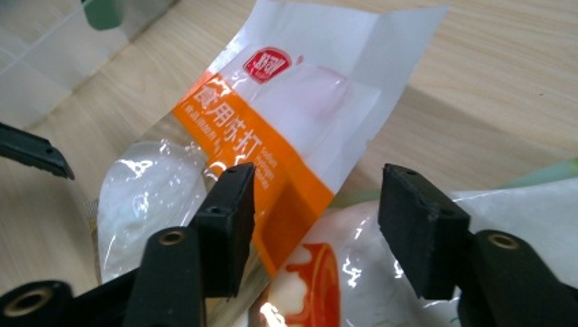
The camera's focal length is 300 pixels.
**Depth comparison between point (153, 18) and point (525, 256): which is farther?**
point (153, 18)

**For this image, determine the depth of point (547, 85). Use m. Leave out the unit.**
0.162

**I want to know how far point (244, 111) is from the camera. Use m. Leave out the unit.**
0.156

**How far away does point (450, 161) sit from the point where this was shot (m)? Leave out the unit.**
0.159

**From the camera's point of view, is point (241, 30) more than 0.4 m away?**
nope

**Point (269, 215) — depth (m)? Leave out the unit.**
0.119

